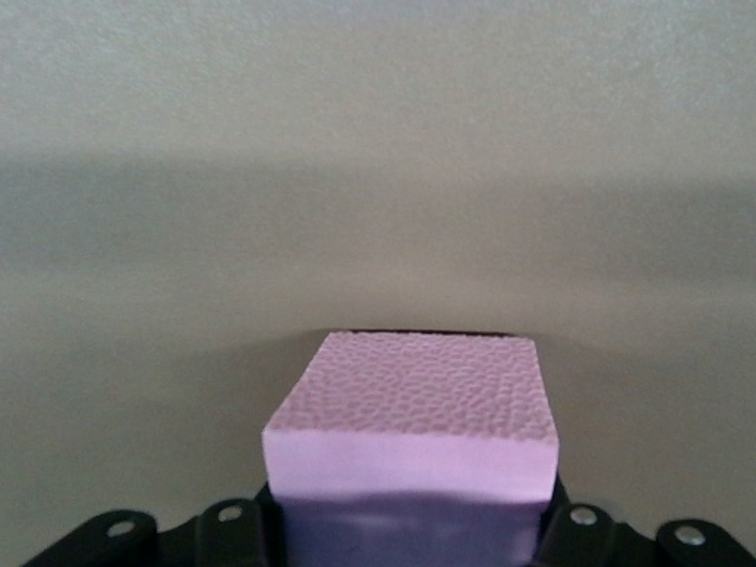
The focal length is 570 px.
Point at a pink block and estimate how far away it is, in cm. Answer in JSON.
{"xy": [410, 446], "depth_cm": 11.2}
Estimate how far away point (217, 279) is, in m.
0.17
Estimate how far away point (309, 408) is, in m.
0.12
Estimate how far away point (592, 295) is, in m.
0.17
